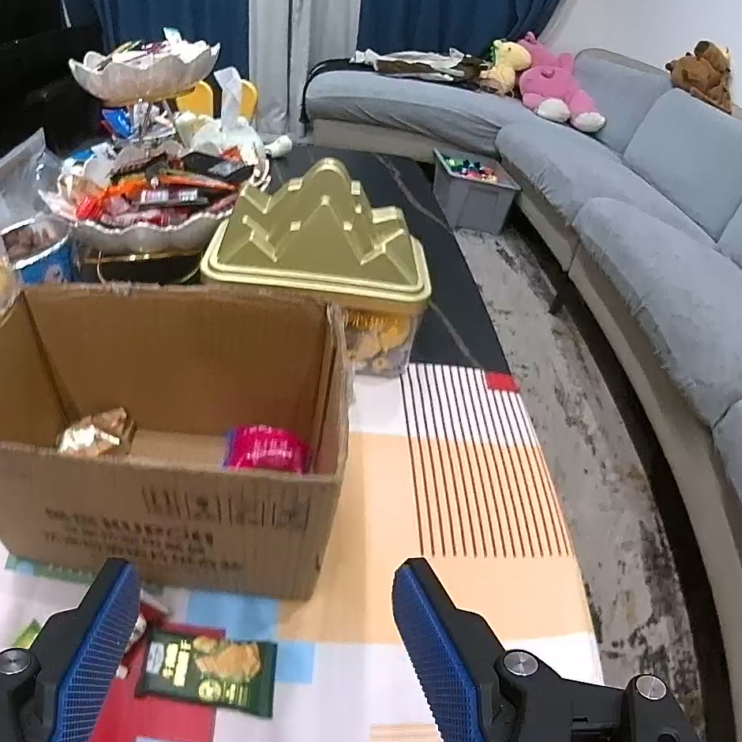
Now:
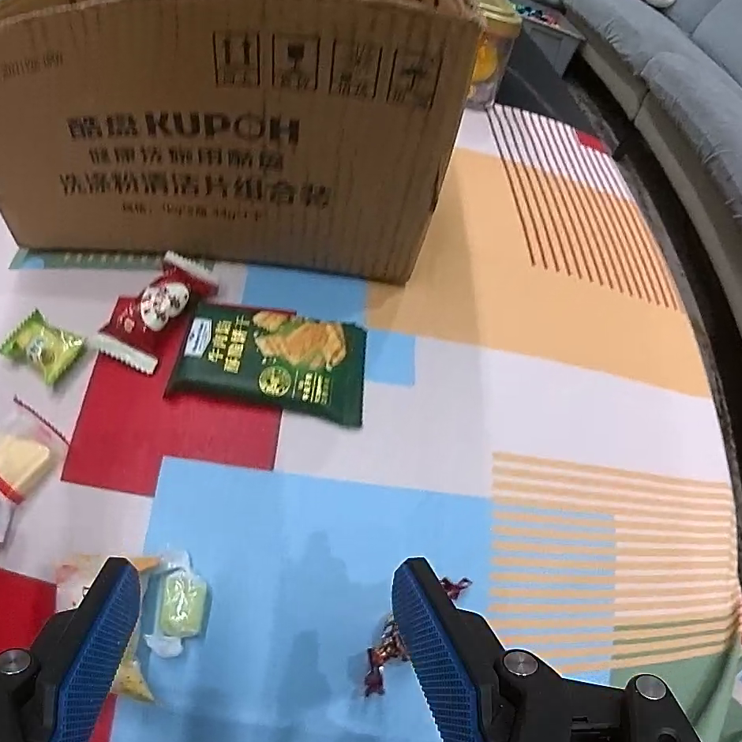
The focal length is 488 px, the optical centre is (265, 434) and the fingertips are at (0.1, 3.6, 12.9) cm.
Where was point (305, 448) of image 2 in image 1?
[233, 732]
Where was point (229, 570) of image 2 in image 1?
out of view
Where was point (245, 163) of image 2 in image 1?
[177, 548]
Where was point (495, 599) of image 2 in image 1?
out of view
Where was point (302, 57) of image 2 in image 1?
[208, 505]
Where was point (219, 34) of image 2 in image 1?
[147, 488]
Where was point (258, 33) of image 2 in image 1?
[174, 491]
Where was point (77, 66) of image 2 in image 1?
[45, 484]
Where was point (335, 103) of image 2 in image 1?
[236, 528]
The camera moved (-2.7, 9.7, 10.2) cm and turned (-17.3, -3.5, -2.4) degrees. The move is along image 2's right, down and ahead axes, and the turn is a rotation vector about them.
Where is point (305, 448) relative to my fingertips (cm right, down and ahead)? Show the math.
In image 1: (233, 732)
Lens distortion: too large to triangulate
Depth by eye: about 21.8 cm
Right of the camera = (x - centre x) * depth / focal length = (305 - 265) * 21.8 / 488 = 1.8 cm
Down from the camera = (y - centre y) * depth / focal length = (448 - 434) * 21.8 / 488 = 0.6 cm
From the fingertips = (right, down, depth) - fingertips = (1.8, 0.6, 21.8) - (0.1, 3.6, 12.9) = (1.7, -3.0, 8.9) cm
Is that point where the fingertips would close? no
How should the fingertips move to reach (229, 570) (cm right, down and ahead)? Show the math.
In image 1: out of view, so can't triangulate
Depth by eye: about 19.8 cm
Right of the camera: about -1.5 cm
Down from the camera: about 5.7 cm
From the fingertips = (right, down, depth) - fingertips = (-1.5, 5.7, 19.8) - (0.1, 3.6, 12.9) = (-1.6, 2.1, 6.9) cm
Is that point where the fingertips would close? no
